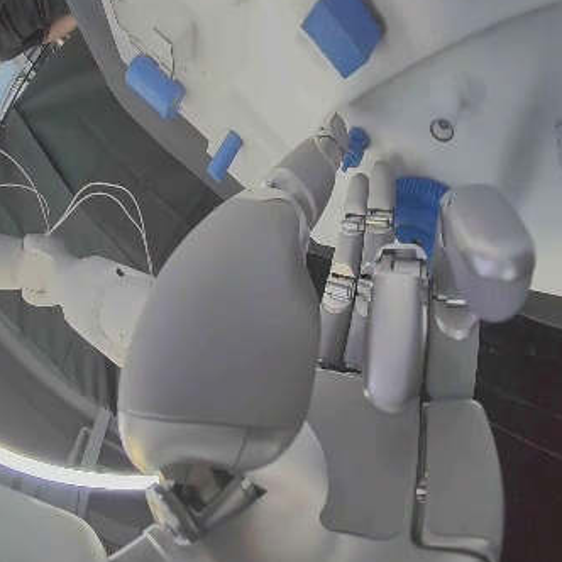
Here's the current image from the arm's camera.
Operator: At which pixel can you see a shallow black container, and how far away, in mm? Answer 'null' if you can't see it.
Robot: null
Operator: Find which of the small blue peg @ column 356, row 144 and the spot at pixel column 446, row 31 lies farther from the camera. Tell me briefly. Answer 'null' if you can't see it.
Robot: Probably the small blue peg @ column 356, row 144.
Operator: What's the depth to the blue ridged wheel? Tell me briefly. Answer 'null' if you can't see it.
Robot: About 109 mm from the camera.
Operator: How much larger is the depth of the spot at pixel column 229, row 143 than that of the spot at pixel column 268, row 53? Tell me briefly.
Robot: 87 mm behind.
